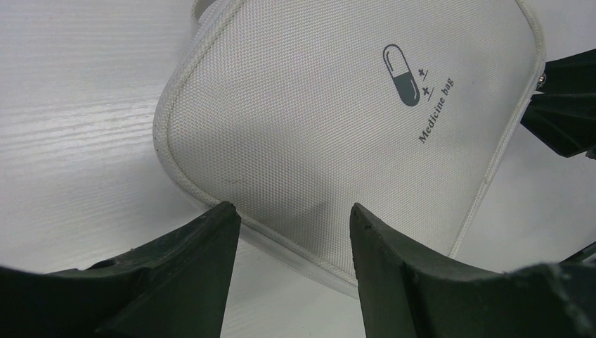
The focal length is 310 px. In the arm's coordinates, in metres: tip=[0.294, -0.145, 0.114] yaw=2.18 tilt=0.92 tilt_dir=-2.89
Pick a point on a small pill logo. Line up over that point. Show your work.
Small pill logo: at (393, 58)
Where the gripper would land: (283, 203)
Offset right in the picture ≈ 0.069 m
Offset up in the picture ≈ 0.083 m
Picture right, in the arm's axes = (cos(yaw), sin(yaw)) = (cos(2.18), sin(2.18)) = (-0.572, 0.820)
Picture up, in the arm's axes = (-sin(yaw), cos(yaw)) = (-0.820, -0.572)
Move = offset right × picture right + offset up × picture up = 0.069 × (-0.572, 0.820) + 0.083 × (-0.820, -0.572) = (-0.108, 0.009) m
Target = tip + move = (0.294, -0.145) + (-0.108, 0.009) = (0.186, -0.136) m
Length of the move = √((-0.108)² + 0.009²) = 0.108 m
Lined up before the move (within 0.02 m)? 0.108 ≥ 0.02, so no
